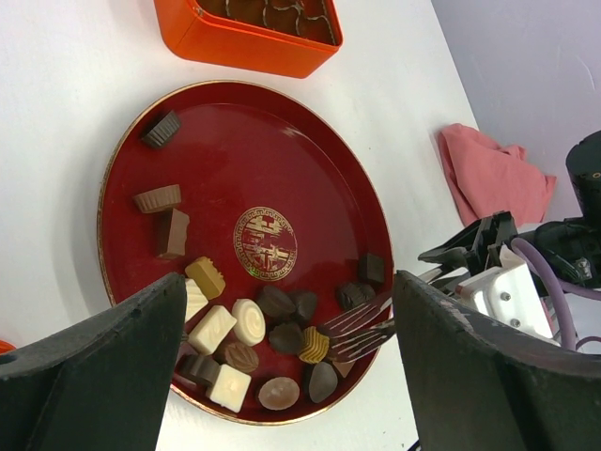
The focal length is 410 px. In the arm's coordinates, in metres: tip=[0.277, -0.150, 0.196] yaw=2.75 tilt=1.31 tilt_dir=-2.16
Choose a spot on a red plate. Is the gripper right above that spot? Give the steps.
Red plate: at (254, 155)
Going straight down, the gripper lands at: (138, 327)
Gap right in the image: about 0.089 m
Gap up in the image: about 0.168 m
Image right, in the arm's axes = (cos(yaw), sin(yaw)) = (cos(2.75), sin(2.75)) = (-0.924, 0.382)
Image up, in the arm's axes = (-sin(yaw), cos(yaw)) = (-0.382, -0.924)
Move = gap right * image right + gap up * image up = 0.089 * (-0.924, 0.382) + 0.168 * (-0.382, -0.924) = (-0.146, -0.121) m
Target = tip + move = (0.277, -0.150) + (-0.146, -0.121) = (0.131, -0.271) m
Length of the move = sqrt((-0.146)^2 + (-0.121)^2) = 0.190 m
Lined up (within 0.02 m)? 0.190 >= 0.02, so no
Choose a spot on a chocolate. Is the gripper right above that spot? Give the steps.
Chocolate: at (279, 394)
Going straight down, the gripper lands at: (138, 327)
Gap right in the image: about 0.112 m
Gap up in the image: about -0.047 m
Image right, in the arm's axes = (cos(yaw), sin(yaw)) = (cos(2.75), sin(2.75)) = (-0.924, 0.382)
Image up, in the arm's axes = (-sin(yaw), cos(yaw)) = (-0.382, -0.924)
Move = gap right * image right + gap up * image up = 0.112 * (-0.924, 0.382) + (-0.047) * (-0.382, -0.924) = (-0.086, 0.086) m
Target = tip + move = (0.277, -0.150) + (-0.086, 0.086) = (0.191, -0.064) m
Length of the move = sqrt((-0.086)^2 + 0.086^2) = 0.122 m
Lined up (within 0.02 m)? 0.122 >= 0.02, so no
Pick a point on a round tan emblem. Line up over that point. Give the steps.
Round tan emblem: at (265, 243)
Going straight down, the gripper lands at: (138, 327)
Gap right in the image: about 0.104 m
Gap up in the image: about 0.082 m
Image right, in the arm's axes = (cos(yaw), sin(yaw)) = (cos(2.75), sin(2.75)) = (-0.924, 0.382)
Image up, in the arm's axes = (-sin(yaw), cos(yaw)) = (-0.382, -0.924)
Move = gap right * image right + gap up * image up = 0.104 * (-0.924, 0.382) + 0.082 * (-0.382, -0.924) = (-0.127, -0.036) m
Target = tip + move = (0.277, -0.150) + (-0.127, -0.036) = (0.150, -0.186) m
Length of the move = sqrt((-0.127)^2 + (-0.036)^2) = 0.132 m
Lined up before the move (within 0.02 m)? 0.132 >= 0.02, so no
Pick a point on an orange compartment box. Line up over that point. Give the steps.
Orange compartment box: at (208, 38)
Going straight down, the gripper lands at: (138, 327)
Gap right in the image: about 0.018 m
Gap up in the image: about 0.248 m
Image right, in the arm's axes = (cos(yaw), sin(yaw)) = (cos(2.75), sin(2.75)) = (-0.924, 0.382)
Image up, in the arm's axes = (-sin(yaw), cos(yaw)) = (-0.382, -0.924)
Move = gap right * image right + gap up * image up = 0.018 * (-0.924, 0.382) + 0.248 * (-0.382, -0.924) = (-0.111, -0.222) m
Target = tip + move = (0.277, -0.150) + (-0.111, -0.222) = (0.166, -0.372) m
Length of the move = sqrt((-0.111)^2 + (-0.222)^2) = 0.248 m
Lined up before the move (within 0.02 m)? 0.248 >= 0.02, so no
